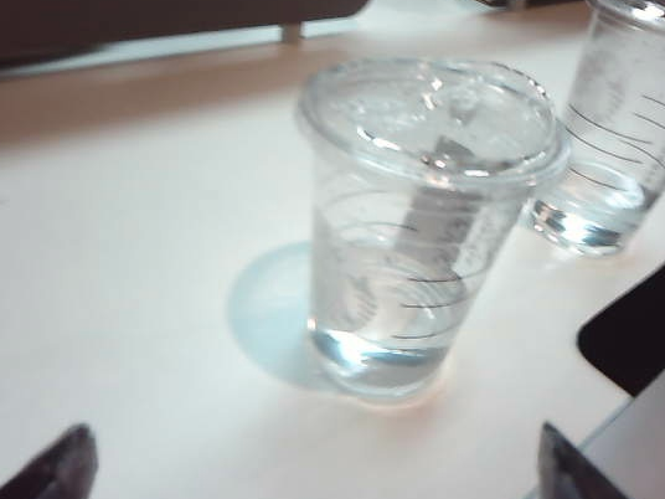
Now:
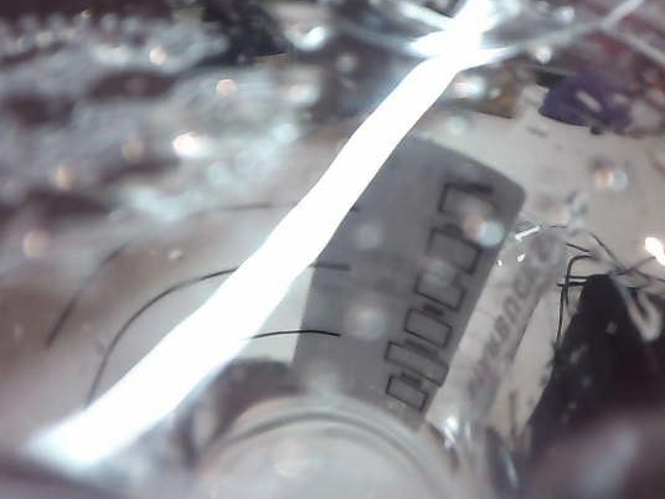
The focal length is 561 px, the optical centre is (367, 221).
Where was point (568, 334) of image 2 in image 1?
out of view
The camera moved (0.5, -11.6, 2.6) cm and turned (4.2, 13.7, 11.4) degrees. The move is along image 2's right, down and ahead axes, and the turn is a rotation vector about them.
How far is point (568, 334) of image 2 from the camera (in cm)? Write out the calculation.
Match in image 1: out of view, so can't triangulate
Depth by eye ≈ 46.8 cm
